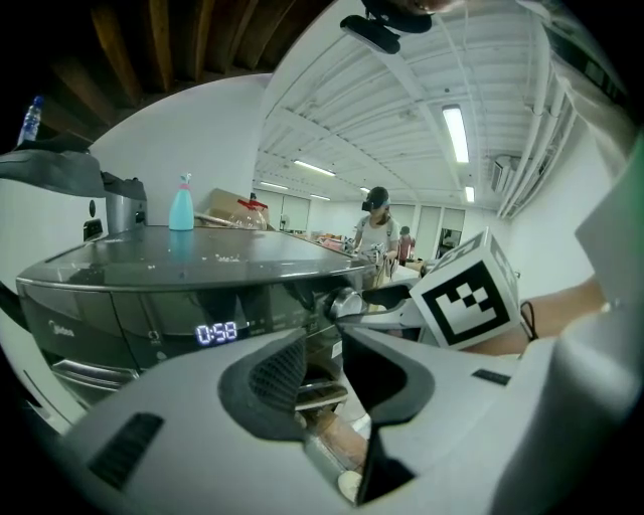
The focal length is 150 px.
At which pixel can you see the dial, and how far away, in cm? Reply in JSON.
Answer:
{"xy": [347, 301], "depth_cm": 22.2}

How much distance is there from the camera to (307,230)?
18.621ft

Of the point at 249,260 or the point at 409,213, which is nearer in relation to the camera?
the point at 249,260

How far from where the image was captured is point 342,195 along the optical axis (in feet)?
16.917

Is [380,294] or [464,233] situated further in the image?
[464,233]

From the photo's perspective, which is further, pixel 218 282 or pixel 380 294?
pixel 380 294

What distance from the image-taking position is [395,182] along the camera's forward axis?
13.381 feet

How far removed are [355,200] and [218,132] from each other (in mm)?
4686

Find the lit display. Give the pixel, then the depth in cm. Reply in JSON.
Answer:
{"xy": [215, 333], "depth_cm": 12.3}

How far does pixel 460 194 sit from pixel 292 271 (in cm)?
530.7

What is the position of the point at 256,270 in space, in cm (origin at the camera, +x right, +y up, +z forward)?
(-8.2, -1.8, 17.2)

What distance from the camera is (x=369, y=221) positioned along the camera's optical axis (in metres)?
1.360

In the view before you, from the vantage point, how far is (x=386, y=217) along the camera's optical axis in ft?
4.121

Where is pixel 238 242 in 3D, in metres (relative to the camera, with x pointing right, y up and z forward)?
(-0.192, 0.028, 0.312)

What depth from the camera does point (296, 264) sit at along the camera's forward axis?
0.740 ft

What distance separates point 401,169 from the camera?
130.57 inches

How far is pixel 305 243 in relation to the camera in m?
0.439

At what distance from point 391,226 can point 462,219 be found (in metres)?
5.236

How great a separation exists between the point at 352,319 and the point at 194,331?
170 mm
